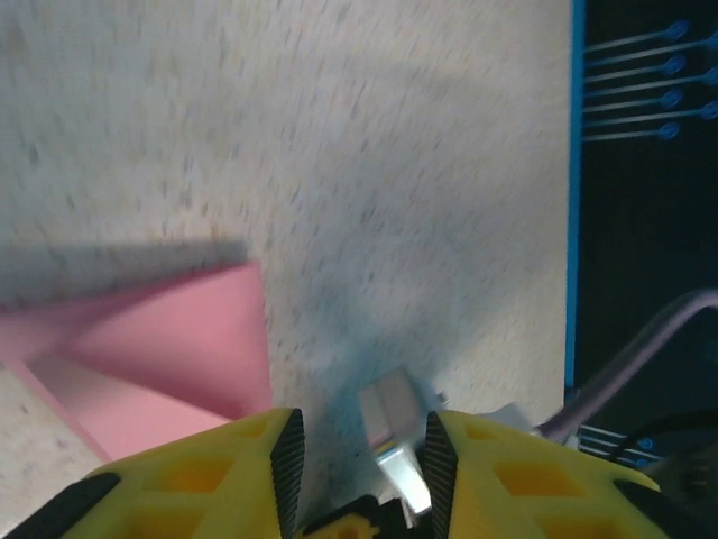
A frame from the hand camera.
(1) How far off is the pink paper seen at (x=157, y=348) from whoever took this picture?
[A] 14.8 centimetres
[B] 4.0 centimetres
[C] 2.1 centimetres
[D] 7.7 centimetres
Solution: [A] 14.8 centimetres
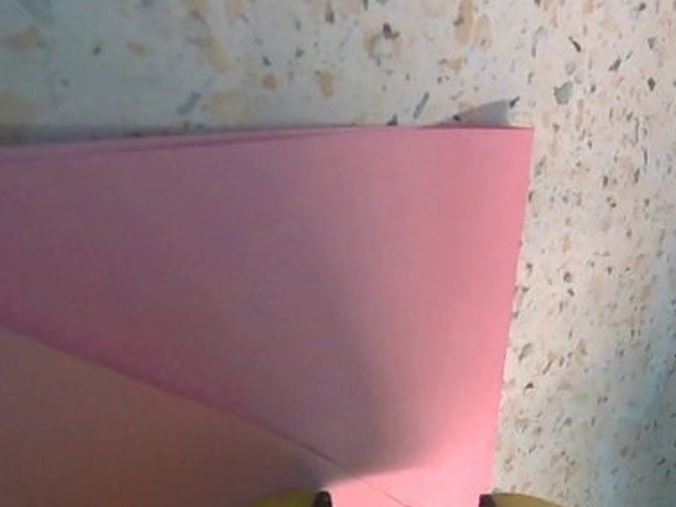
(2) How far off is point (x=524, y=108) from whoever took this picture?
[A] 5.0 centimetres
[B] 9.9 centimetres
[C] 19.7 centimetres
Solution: [B] 9.9 centimetres
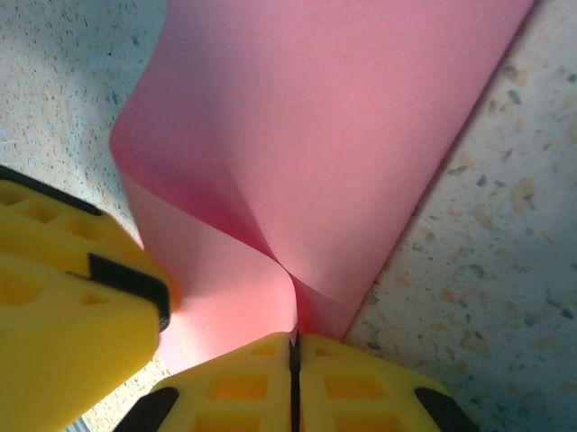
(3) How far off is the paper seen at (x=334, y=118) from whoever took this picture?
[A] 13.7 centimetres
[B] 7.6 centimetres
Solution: [B] 7.6 centimetres
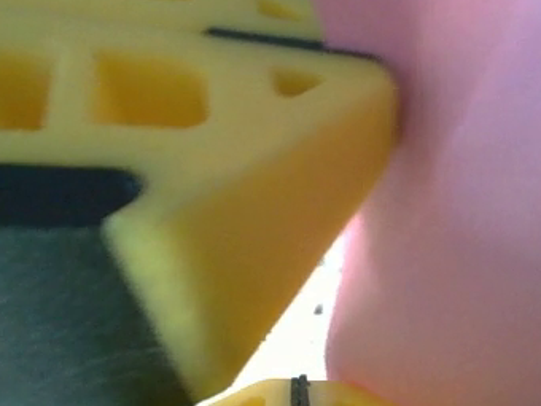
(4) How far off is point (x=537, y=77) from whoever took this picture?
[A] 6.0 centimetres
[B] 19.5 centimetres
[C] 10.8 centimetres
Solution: [A] 6.0 centimetres
